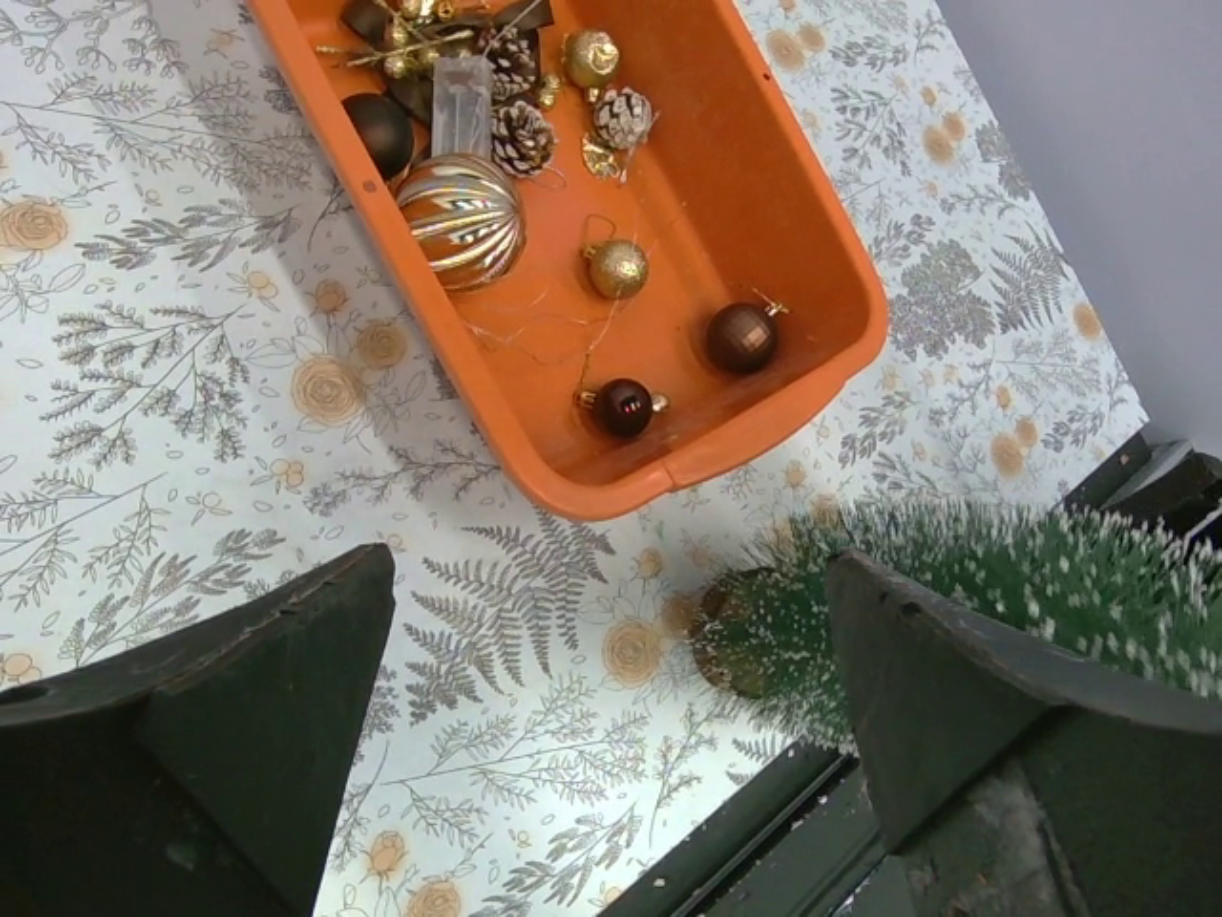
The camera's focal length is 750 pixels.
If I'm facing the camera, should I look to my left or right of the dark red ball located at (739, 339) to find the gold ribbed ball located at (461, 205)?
right
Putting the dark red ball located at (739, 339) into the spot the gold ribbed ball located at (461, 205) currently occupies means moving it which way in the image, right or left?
left
